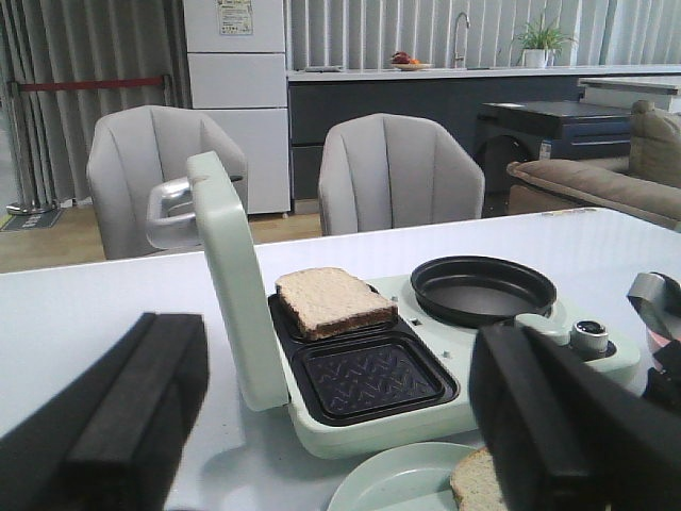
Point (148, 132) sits 66 in from the camera.
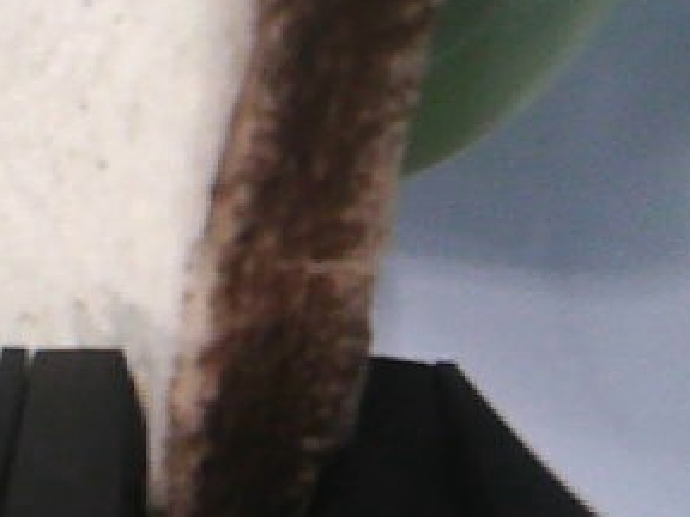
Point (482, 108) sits 6 in from the camera.
